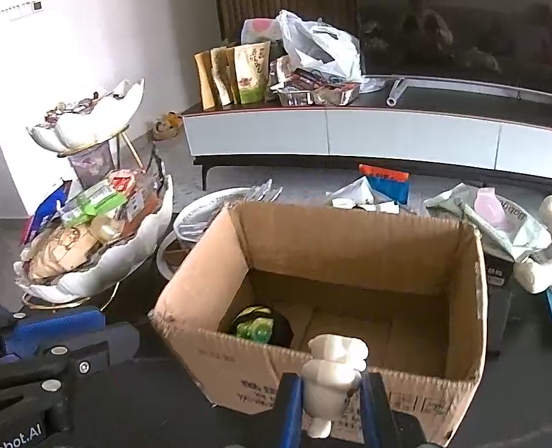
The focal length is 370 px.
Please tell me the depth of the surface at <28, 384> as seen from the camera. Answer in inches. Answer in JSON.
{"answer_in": 3.6}

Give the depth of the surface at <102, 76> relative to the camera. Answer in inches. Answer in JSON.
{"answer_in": 92.4}

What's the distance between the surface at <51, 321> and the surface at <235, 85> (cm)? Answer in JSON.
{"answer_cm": 151.4}

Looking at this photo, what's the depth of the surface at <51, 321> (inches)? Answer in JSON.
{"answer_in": 6.0}

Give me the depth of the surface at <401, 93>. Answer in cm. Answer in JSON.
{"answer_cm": 135.8}

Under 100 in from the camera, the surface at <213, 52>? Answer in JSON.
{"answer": true}

